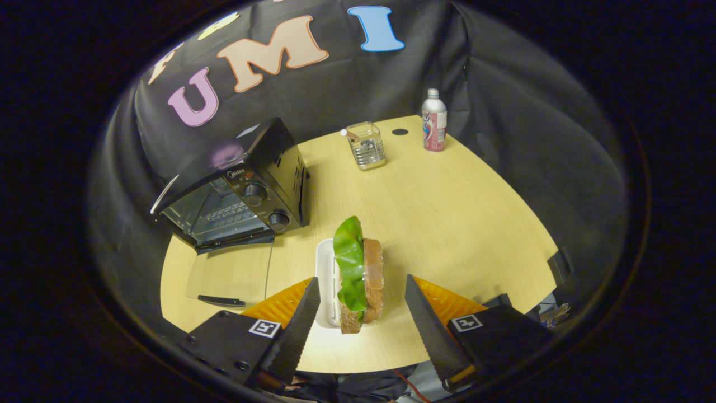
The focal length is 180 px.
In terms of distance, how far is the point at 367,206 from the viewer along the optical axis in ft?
1.243

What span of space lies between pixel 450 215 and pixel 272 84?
76.1cm

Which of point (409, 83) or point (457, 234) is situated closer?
point (457, 234)

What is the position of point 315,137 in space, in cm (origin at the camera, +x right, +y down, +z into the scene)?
(-19.9, -34.6, 71.0)

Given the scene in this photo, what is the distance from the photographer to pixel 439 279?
0.243 meters

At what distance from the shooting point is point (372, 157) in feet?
1.467

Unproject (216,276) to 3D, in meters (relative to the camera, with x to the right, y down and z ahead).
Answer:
(-0.377, 0.201, 0.325)

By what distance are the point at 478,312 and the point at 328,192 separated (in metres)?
0.410

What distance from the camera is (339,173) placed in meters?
0.481

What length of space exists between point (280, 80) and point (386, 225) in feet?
2.269

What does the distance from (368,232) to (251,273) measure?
0.895 ft

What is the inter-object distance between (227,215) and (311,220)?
25.2 cm

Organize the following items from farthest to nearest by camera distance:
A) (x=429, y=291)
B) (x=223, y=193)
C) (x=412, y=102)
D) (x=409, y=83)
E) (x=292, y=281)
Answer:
(x=412, y=102), (x=409, y=83), (x=223, y=193), (x=292, y=281), (x=429, y=291)

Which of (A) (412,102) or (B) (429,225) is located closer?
(B) (429,225)

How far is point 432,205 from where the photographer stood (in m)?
0.342

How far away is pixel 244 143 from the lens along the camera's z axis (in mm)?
266

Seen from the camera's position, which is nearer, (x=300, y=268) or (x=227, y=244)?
(x=300, y=268)

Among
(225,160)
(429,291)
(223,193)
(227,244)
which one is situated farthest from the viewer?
(223,193)

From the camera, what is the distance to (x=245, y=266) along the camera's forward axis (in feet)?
1.095

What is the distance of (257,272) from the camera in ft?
1.042

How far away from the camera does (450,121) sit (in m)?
0.708

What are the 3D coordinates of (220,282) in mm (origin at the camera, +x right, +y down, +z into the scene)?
(-351, 209, 311)

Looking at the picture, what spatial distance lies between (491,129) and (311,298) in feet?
3.043
